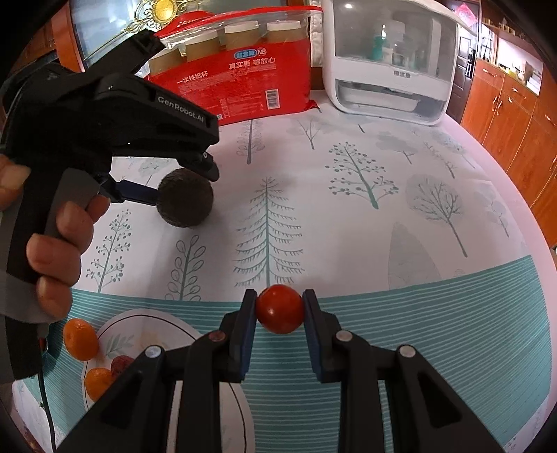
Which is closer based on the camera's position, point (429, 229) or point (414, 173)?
point (429, 229)

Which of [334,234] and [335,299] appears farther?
[334,234]

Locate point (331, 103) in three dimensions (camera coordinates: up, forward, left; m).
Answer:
(0.283, 0.369, -0.109)

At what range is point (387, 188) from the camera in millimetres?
220

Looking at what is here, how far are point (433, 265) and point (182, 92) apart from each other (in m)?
0.426

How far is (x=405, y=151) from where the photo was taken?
261 mm

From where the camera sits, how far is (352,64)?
0.240 meters

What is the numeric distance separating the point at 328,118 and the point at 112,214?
39.5 cm

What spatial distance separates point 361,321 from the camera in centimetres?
14.8

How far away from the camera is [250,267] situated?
0.604ft

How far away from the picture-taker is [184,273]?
18.7 cm

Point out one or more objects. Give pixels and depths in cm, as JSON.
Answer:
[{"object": "cherry tomato", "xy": [279, 309], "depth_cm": 10.4}]

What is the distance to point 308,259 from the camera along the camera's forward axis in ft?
0.601

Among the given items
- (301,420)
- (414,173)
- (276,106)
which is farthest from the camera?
(276,106)

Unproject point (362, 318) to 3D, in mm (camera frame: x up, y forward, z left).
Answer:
(-61, 149, -65)

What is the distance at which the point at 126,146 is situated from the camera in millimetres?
98

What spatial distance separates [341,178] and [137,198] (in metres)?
0.221

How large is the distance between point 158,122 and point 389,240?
8.05 inches
